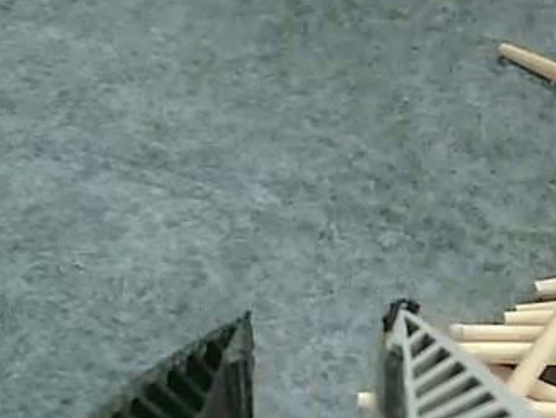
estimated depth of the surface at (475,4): 271 millimeters
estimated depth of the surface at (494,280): 221 millimeters
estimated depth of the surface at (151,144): 242 millimeters
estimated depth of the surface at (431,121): 248 millimeters
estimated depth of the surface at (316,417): 202 millimeters
